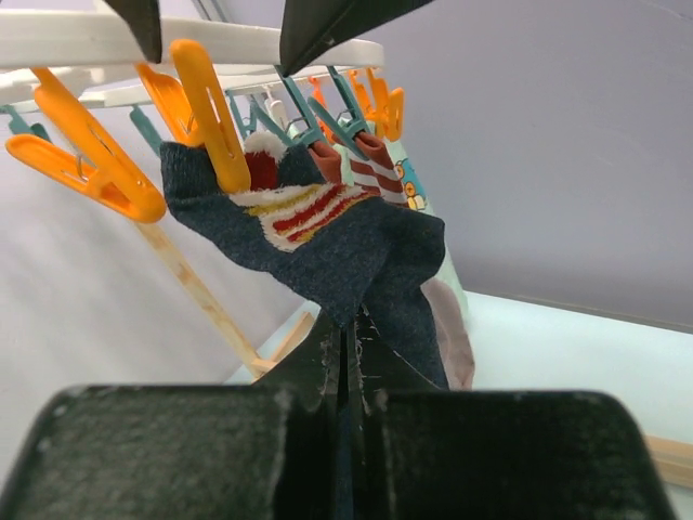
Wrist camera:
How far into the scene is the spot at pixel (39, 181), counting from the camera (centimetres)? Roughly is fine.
54 centimetres
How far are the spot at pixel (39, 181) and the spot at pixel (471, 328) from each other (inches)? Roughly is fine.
24 inches
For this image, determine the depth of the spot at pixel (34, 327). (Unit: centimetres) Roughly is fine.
56 centimetres
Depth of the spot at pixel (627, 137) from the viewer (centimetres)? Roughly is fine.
40 centimetres
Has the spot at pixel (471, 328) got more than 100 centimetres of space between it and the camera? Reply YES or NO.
NO
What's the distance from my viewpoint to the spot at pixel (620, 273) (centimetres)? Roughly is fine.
49 centimetres
